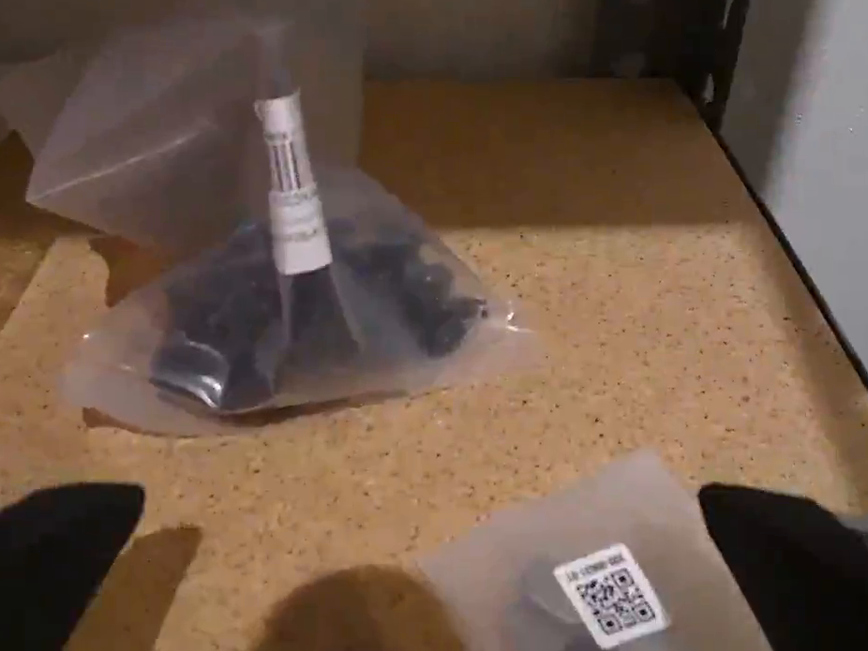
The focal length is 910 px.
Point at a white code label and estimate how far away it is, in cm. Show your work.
Position in the image: (609, 589)
Edges: (591, 554), (634, 639)
Size in the image = √((634 - 591)² + (639 - 554)²) = 95 px
True size ≈ 1.5 cm
Distance from the camera = focal length · true size / size in the image = 910 · 1.5 / 95 = 14.4 cm
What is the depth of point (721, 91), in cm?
29.5
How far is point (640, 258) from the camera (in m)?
0.237
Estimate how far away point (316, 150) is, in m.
0.166
